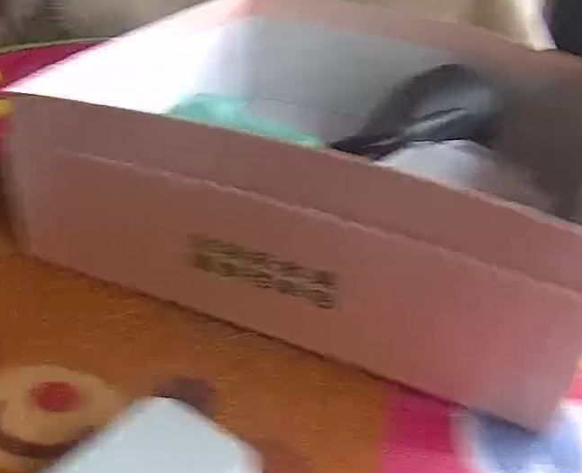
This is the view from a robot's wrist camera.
Operator: camera to point (x=161, y=201) distance pls
a: 12.1 centimetres
b: 20.3 centimetres
Robot: b: 20.3 centimetres
Operator: camera to point (x=407, y=154) distance pls
a: 51.5 centimetres
b: 27.8 centimetres
Robot: b: 27.8 centimetres
Operator: camera to point (x=255, y=23) distance pls
a: 22.0 centimetres
b: 59.4 centimetres
c: 97.6 centimetres
d: 36.1 centimetres
Robot: d: 36.1 centimetres
